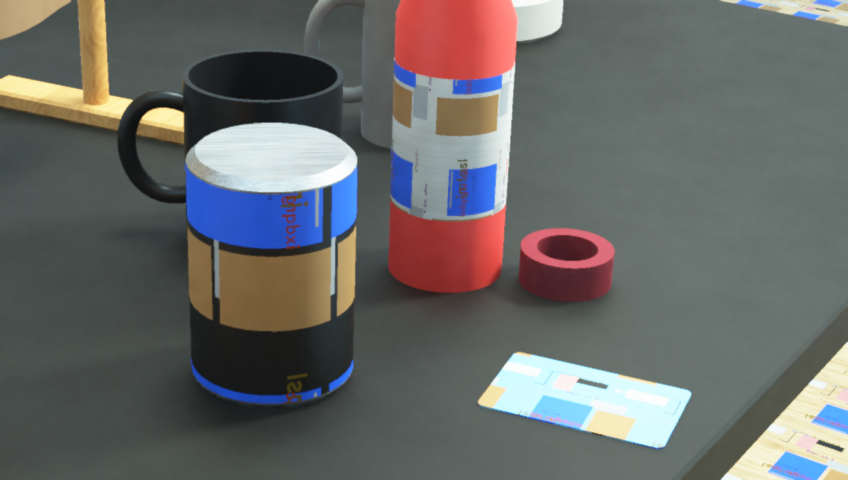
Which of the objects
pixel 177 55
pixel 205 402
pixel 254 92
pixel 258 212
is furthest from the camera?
pixel 177 55

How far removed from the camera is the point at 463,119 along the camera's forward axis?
768 mm

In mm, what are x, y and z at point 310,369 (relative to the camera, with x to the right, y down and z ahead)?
(-50, 57, 691)

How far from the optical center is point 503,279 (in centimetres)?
82.4

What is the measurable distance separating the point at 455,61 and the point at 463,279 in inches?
4.62

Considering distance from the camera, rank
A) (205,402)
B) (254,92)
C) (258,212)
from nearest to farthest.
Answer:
(258,212)
(205,402)
(254,92)

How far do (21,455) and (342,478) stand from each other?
0.135 metres

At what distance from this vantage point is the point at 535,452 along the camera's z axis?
2.209ft

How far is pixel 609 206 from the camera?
3.007 feet

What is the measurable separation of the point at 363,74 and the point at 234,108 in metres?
0.211

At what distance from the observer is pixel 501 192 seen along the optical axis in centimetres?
80.2

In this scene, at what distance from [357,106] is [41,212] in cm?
25.4

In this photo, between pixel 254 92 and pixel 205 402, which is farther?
pixel 254 92

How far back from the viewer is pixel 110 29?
3.891 ft

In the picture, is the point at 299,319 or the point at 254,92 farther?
the point at 254,92

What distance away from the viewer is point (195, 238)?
26.67 inches

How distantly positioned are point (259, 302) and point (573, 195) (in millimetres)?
308

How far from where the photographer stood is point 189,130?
0.814 meters

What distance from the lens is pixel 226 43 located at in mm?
1166

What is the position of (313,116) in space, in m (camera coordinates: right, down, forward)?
(-0.056, -0.063, 0.800)

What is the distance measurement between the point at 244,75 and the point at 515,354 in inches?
9.11

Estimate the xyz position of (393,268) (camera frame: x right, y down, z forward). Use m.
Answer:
(-0.016, 0.015, 0.821)
